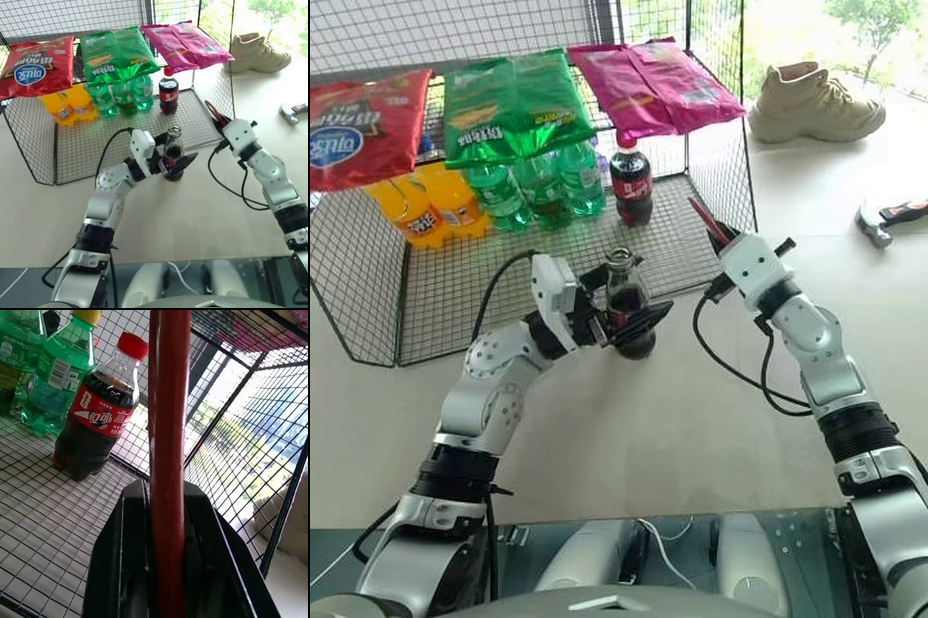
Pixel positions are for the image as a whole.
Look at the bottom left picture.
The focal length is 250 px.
Give the range difference of the point at 15,522 relative to the point at 290,497.
about 5.2 cm

Give the range difference of the point at 293,546 relative to the point at 116,389.
about 19.6 cm

Give the range difference of the red-capped cola bottle @ 96,409 relative to the point at 192,532.
about 16.7 cm

Checking: how far is the point at 75,475 from my camera right now?
about 26.4 cm

Checking: how far is the point at 19,490 from my camera right now?
about 20.8 cm

Judging from the image, how far is the point at 293,546 from the red-capped cola bottle @ 96,409?
about 38.9 cm

